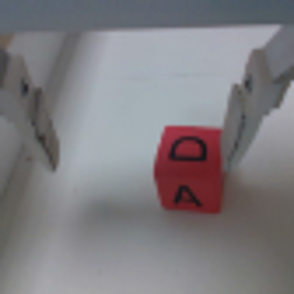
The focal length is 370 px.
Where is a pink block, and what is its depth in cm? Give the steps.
Pixel: (187, 169)
Edges: (189, 127), (189, 208)
Apparent span = 208 - 127 = 81 px
Real span ~ 4.3 cm
Depth = focal length * real span / apparent span = 370 * 4.3 / 81 = 19.6 cm
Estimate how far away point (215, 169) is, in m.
0.18
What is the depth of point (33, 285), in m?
0.20
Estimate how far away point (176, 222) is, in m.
0.21
